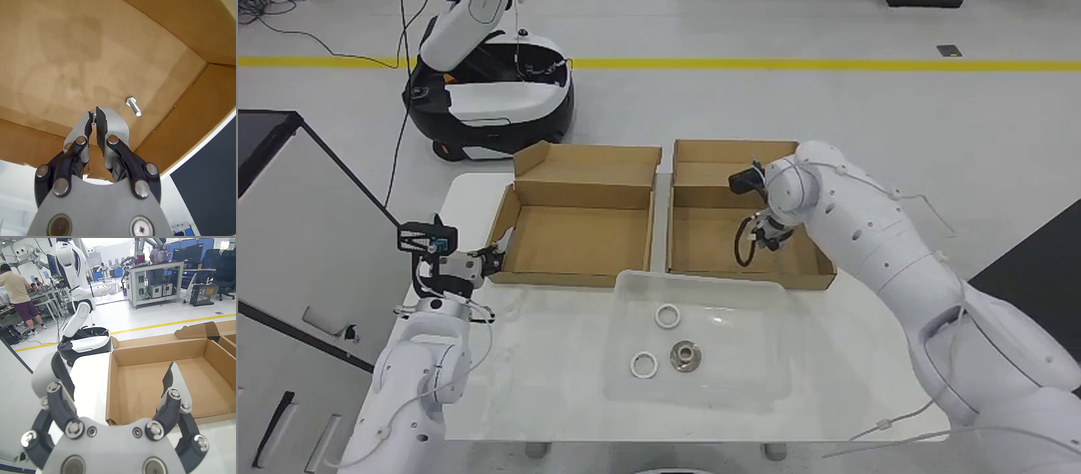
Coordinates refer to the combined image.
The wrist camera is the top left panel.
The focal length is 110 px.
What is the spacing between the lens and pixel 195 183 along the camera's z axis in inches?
29.22

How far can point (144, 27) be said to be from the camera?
0.116 m

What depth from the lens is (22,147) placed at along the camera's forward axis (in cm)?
12.8

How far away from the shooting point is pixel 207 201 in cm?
64.7

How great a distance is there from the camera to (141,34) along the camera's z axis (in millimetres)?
120

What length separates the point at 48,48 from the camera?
0.352 feet

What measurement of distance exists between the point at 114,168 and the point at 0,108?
184 mm

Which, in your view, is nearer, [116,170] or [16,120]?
[116,170]

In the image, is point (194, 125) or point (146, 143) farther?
point (146, 143)

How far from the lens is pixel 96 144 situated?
7.82 inches

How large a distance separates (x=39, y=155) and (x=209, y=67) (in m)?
0.261

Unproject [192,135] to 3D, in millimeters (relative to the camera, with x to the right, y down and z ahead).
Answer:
(94, 22, 144)

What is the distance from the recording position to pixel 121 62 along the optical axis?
0.132m

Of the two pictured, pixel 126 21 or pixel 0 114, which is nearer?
pixel 126 21

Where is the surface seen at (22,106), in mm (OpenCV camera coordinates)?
(-140, -16, 136)

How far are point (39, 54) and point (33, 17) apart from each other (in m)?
0.037

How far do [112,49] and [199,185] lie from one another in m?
0.943
